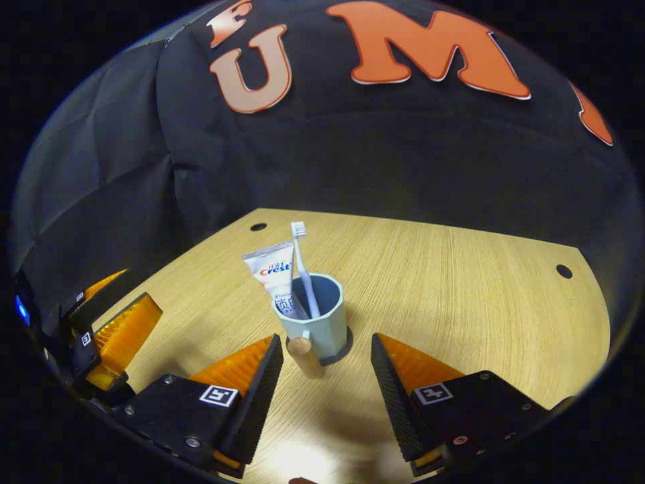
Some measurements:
Input: quick q: the spot at pixel (197, 189) farther from cam than the spot at pixel (474, 187)?
Output: Yep.
Input: In the actual world, the spot at pixel (154, 334) is how far from the spot at pixel (220, 278)? (in centimetres) Use a full sentence.
Output: The real-world distance between the spot at pixel (154, 334) and the spot at pixel (220, 278) is approximately 22.5 cm.
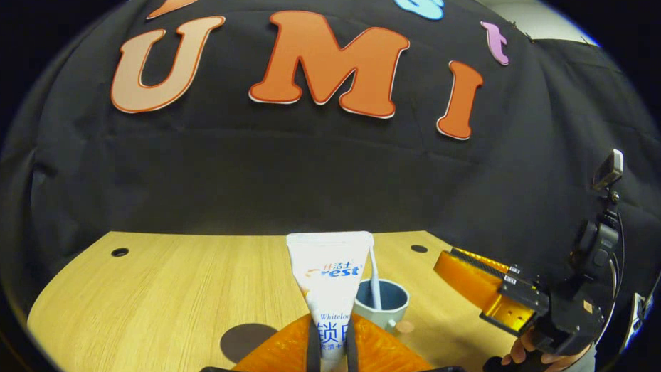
Input: quick q: the spot at pixel (167, 339) farther from cam than the spot at pixel (272, 150)?
Output: Nope.
Input: In the actual world, the spot at pixel (358, 65) is how far from the spot at pixel (511, 180)? (in centimetres) Use a full sentence.
Output: The real-world distance between the spot at pixel (358, 65) and the spot at pixel (511, 180) is approximately 59.4 cm.
